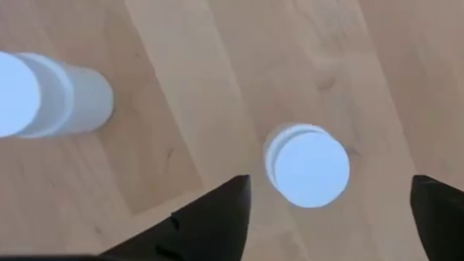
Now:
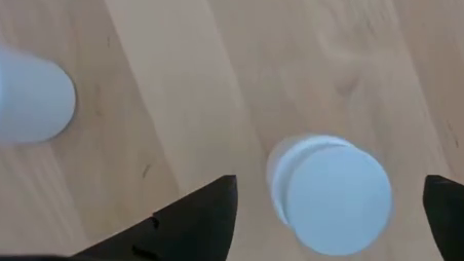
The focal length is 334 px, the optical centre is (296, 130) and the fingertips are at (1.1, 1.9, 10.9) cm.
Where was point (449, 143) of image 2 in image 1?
[409, 128]
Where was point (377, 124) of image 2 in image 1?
[350, 114]
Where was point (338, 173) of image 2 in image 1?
[310, 152]
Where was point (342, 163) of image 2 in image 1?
[313, 145]
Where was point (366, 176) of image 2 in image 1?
[332, 154]
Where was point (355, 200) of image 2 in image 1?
[323, 170]
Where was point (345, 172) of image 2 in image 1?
[315, 151]
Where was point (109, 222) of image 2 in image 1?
[143, 195]
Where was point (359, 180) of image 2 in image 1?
[325, 156]
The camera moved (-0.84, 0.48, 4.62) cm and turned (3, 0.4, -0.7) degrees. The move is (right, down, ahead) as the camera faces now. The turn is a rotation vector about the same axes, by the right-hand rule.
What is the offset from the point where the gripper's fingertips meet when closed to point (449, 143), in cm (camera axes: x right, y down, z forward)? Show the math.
Match in image 1: (409, 128)
Lens distortion: small
Without the rotation = (409, 128) rotated by (-3, -0.4, 0.7) degrees = (406, 147)
Disparity in x = 406 - 449 = -43 px
Pixels from centre = 406 - 296 = 110 px
Depth = (focal length * move right - pixels from centre * move ahead) / disparity = (334 * (-0.84) - 110 * 4.62) / (-43) = (-280.56 - 508.2) / (-43) = -788.76 / (-43) = 18.3 cm
Right of the camera = (x - centre x) * depth / focal length = (449 - 296) * 18.3 / 334 = 8.4 cm
Down from the camera = (y - centre y) * depth / focal length = (143 - 130) * 18.3 / 334 = 0.7 cm
Offset = (right, down, depth) - fingertips = (8.4, 0.7, 18.3) - (1.1, 1.9, 10.9) = (7.3, -1.2, 7.4) cm
Would the fingertips close on that exact spot? no
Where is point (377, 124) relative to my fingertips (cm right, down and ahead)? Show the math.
Match in image 1: (350, 114)
Lens distortion: small
Without the rotation = (350, 114) rotated by (-3, -0.4, 0.7) degrees = (348, 132)
Disparity in x = 348 - 377 = -29 px
Pixels from centre = 348 - 296 = 52 px
Depth = (focal length * move right - pixels from centre * move ahead) / disparity = (334 * (-0.84) - 52 * 4.62) / (-29) = (-280.56 - 240.24) / (-29) = -520.8 / (-29) = 18.0 cm
Right of the camera = (x - centre x) * depth / focal length = (377 - 296) * 18.0 / 334 = 4.4 cm
Down from the camera = (y - centre y) * depth / focal length = (124 - 130) * 18.0 / 334 = -0.3 cm
Offset = (right, down, depth) - fingertips = (4.4, -0.3, 18.0) - (1.1, 1.9, 10.9) = (3.3, -2.2, 7.1) cm
Would the fingertips close on that exact spot? no
